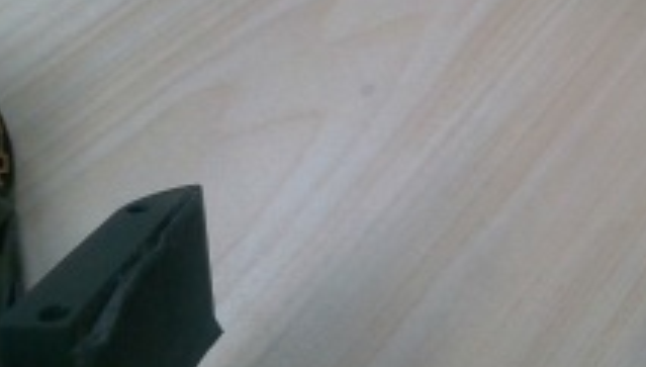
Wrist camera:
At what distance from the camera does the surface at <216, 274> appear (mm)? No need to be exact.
147 millimeters.
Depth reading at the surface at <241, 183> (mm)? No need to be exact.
155 millimeters.
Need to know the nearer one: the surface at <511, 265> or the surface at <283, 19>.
The surface at <511, 265>.
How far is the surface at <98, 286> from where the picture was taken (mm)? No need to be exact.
73 millimeters.
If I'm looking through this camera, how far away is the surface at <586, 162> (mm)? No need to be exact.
163 millimeters.
